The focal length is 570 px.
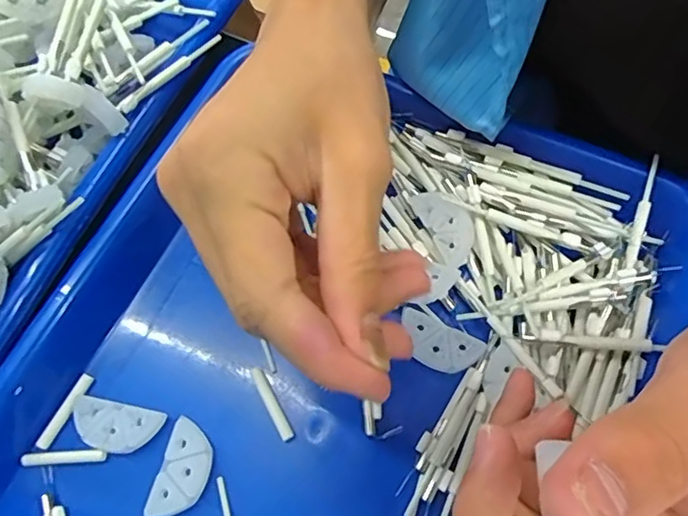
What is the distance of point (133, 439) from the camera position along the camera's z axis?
9.60 inches

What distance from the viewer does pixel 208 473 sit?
0.238 metres

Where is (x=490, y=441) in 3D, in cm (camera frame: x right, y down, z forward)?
(3.7, 4.6, 14.2)

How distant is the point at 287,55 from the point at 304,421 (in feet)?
0.486

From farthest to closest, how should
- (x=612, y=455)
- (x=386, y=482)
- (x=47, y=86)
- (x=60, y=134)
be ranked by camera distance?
1. (x=60, y=134)
2. (x=47, y=86)
3. (x=386, y=482)
4. (x=612, y=455)

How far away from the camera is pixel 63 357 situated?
10.16 inches

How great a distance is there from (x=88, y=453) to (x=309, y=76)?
0.595 ft

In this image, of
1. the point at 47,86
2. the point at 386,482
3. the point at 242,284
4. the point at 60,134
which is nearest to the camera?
the point at 242,284

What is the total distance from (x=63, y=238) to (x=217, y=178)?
0.131 meters

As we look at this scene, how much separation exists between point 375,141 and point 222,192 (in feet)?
0.172

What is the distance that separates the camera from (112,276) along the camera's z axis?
10.49 inches

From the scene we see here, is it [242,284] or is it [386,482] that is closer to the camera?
[242,284]

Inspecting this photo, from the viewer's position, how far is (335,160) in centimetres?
17.8

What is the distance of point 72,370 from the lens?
0.262m

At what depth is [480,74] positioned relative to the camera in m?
0.242

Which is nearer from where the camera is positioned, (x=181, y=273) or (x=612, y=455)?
(x=612, y=455)

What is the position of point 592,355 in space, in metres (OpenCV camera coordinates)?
(0.102, 0.040, 0.231)

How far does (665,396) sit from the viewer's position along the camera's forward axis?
12.5 centimetres

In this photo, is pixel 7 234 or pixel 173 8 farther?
pixel 173 8

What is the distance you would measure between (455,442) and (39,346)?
0.590 ft

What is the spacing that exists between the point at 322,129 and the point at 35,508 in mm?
195

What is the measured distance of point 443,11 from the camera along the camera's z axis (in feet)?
0.748

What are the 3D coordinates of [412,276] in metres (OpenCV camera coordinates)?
(0.025, 0.007, 0.203)
